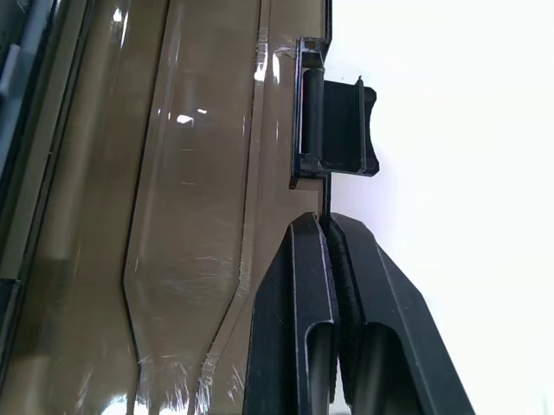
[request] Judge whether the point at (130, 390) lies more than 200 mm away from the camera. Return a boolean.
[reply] false
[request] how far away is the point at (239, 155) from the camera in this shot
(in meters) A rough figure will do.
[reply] 0.13
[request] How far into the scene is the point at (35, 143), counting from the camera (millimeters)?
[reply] 103
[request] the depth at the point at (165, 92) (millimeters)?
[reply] 132
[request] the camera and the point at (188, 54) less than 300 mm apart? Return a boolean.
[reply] true
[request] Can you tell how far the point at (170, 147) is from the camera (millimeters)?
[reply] 126
